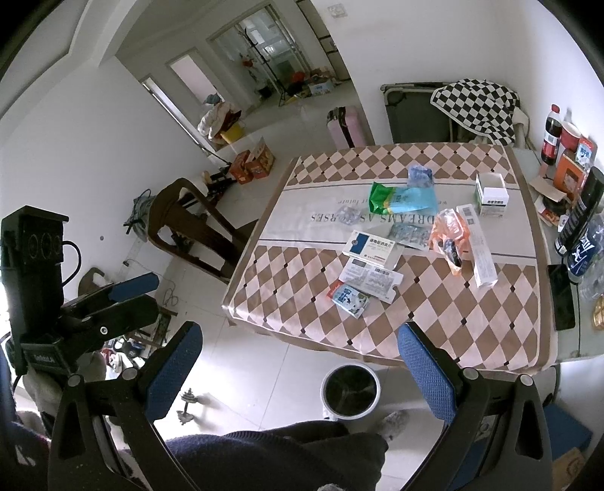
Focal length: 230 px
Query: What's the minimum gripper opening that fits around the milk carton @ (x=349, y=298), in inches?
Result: approximately 2.1 in
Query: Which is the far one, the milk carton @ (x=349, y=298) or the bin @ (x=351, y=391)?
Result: the bin
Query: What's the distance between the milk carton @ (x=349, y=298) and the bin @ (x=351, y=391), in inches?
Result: approximately 28.2 in
